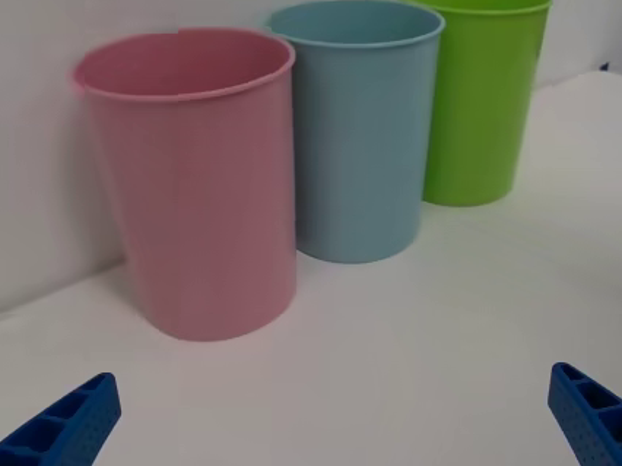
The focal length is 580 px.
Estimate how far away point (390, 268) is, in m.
0.576
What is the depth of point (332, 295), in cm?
54.3
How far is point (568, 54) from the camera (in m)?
0.947
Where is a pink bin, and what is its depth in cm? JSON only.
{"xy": [194, 184], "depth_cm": 40.7}
